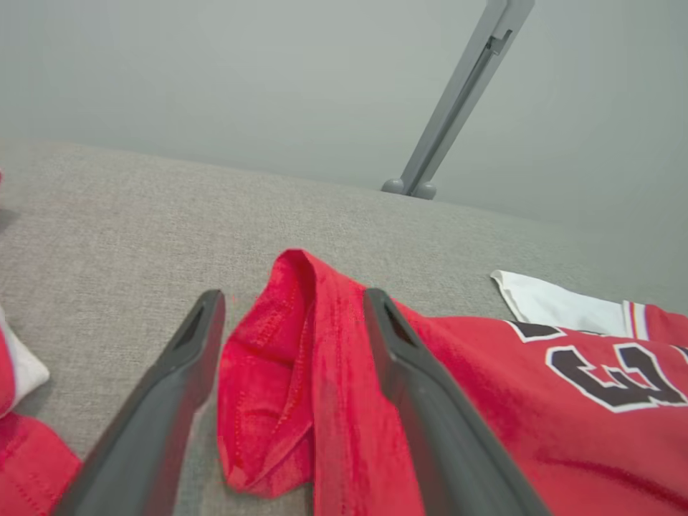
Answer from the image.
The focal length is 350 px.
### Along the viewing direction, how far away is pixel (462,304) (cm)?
25.2

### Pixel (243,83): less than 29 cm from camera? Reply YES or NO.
NO.

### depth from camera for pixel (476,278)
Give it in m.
0.283

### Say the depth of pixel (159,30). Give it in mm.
417

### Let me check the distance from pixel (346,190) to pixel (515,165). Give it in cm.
49.4

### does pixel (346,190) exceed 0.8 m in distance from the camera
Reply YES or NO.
NO.

